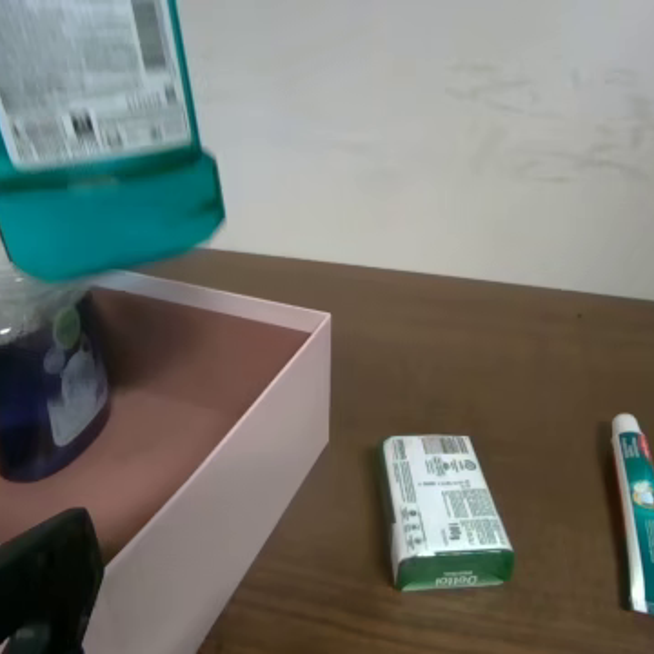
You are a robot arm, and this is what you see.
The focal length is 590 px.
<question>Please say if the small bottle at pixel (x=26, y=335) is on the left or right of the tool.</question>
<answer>left</answer>
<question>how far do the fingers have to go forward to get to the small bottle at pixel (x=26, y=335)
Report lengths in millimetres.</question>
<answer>194 millimetres</answer>
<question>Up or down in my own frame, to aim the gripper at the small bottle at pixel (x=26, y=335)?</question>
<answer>down</answer>
